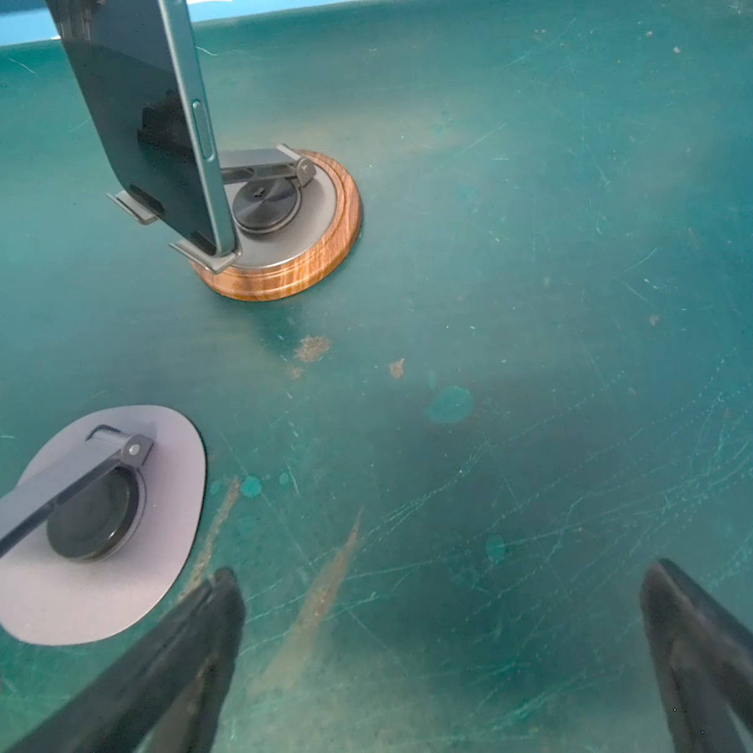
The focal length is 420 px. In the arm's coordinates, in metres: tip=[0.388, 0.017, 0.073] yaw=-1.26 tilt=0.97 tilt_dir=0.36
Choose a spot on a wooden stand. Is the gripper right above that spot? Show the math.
Wooden stand: at (282, 280)
Where the gripper would land: (441, 590)
Offset right in the picture ~ -0.074 m
Offset up in the picture ~ 0.123 m
Picture right, in the arm's axes = (cos(yaw), sin(yaw)) = (cos(-1.26), sin(-1.26)) = (0.306, -0.952)
Picture up, in the arm's axes = (-sin(yaw), cos(yaw)) = (0.952, 0.306)
Move = offset right * picture right + offset up * picture up = -0.074 * (0.306, -0.952) + 0.123 * (0.952, 0.306) = (0.094, 0.108) m
Target = tip + move = (0.388, 0.017) + (0.094, 0.108) = (0.482, 0.125) m
Length of the move = sqrt(0.094**2 + 0.108**2) = 0.143 m
Lined up (within 0.02 m)? 0.143 >= 0.02, so no
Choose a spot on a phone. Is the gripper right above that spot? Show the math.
Phone: at (127, 40)
Where the gripper would land: (441, 590)
Offset right in the picture ~ -0.091 m
Offset up in the picture ~ 0.139 m
Picture right, in the arm's axes = (cos(yaw), sin(yaw)) = (cos(-1.26), sin(-1.26)) = (0.306, -0.952)
Picture up, in the arm's axes = (-sin(yaw), cos(yaw)) = (0.952, 0.306)
Move = offset right * picture right + offset up * picture up = -0.091 * (0.306, -0.952) + 0.139 * (0.952, 0.306) = (0.104, 0.129) m
Target = tip + move = (0.388, 0.017) + (0.104, 0.129) = (0.492, 0.146) m
Length of the move = sqrt(0.104**2 + 0.129**2) = 0.166 m
Lined up (within 0.02 m)? 0.166 >= 0.02, so no
